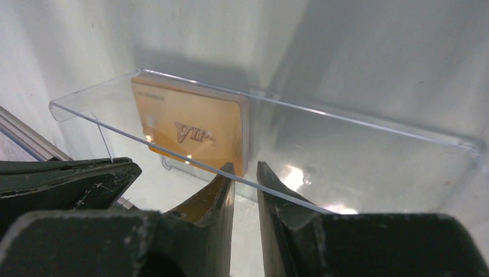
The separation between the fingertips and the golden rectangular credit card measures 46 millimeters.
